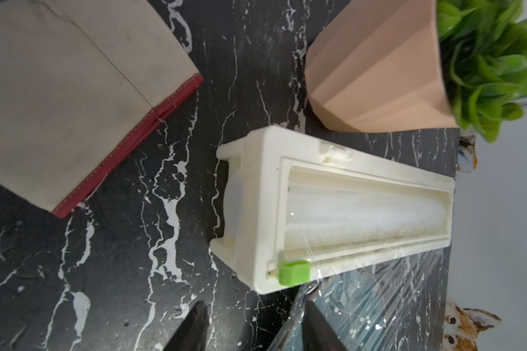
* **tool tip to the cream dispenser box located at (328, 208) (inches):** 3.9
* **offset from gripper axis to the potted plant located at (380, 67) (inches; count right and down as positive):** 3.6, -3.6
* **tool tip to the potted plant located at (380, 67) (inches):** 7.0
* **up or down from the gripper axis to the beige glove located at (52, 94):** up
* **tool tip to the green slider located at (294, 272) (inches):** 1.5
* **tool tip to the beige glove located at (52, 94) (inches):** 6.1
